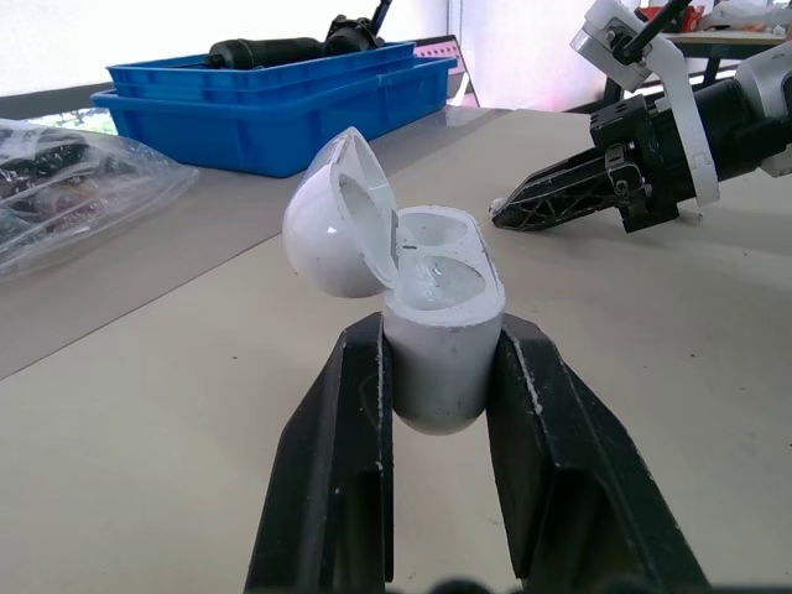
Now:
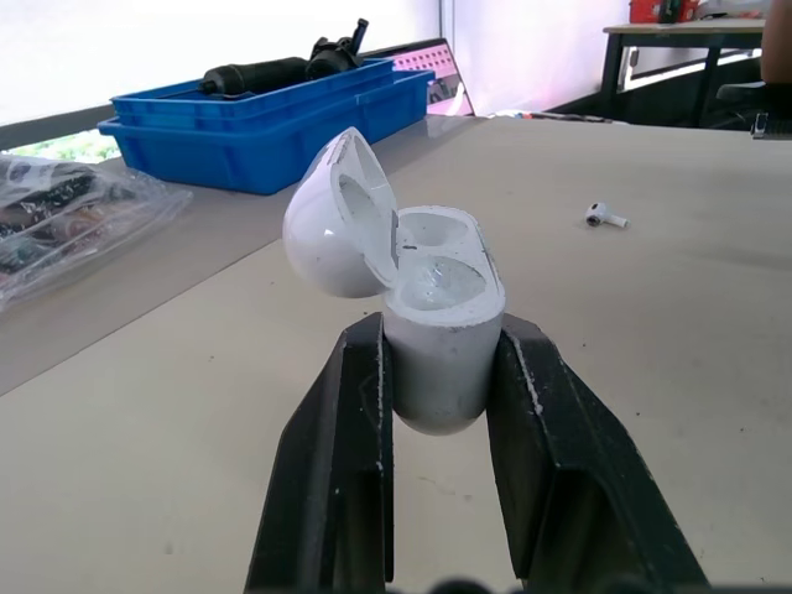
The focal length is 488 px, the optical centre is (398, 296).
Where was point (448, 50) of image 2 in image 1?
[457, 47]
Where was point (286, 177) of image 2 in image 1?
[301, 160]
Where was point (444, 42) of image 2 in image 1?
[453, 39]
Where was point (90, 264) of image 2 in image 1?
[81, 243]
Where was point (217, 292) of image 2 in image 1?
[233, 279]
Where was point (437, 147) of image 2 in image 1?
[460, 137]
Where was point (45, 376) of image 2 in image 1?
[22, 375]
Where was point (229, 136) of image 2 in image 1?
[242, 109]
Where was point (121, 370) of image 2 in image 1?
[120, 369]
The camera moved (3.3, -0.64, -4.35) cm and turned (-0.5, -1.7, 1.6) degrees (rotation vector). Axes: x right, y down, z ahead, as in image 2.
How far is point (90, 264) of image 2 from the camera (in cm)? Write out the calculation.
In image 1: (81, 243)
Lens distortion: small
Without the rotation = (81, 243) rotated by (0.5, 1.7, -1.6) degrees = (100, 248)
Shift in y = 248 − 264 = -16 px
Pixels from centre = 248 − 296 = -48 px
Depth = (focal length × move down − pixels from centre × move ahead) / shift = (488 × (-0.64) − (-48) × (-4.35)) / (-16) = (-312.32 − 208.8) / (-16) = -521.12 / (-16) = 32.6 cm
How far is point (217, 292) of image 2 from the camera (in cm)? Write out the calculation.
In image 1: (233, 279)
Lens distortion: small
Without the rotation = (233, 279) rotated by (0.5, 1.7, -1.6) degrees = (248, 279)
Shift in x = 248 − 217 = 31 px
Pixels from centre = 248 − 398 = -150 px
Depth = (focal length × move right − pixels from centre × move ahead) / shift = (488 × 3.3 − (-150) × (-4.35)) / 31 = (1610.4 − 652.5) / 31 = 957.9 / 31 = 30.9 cm
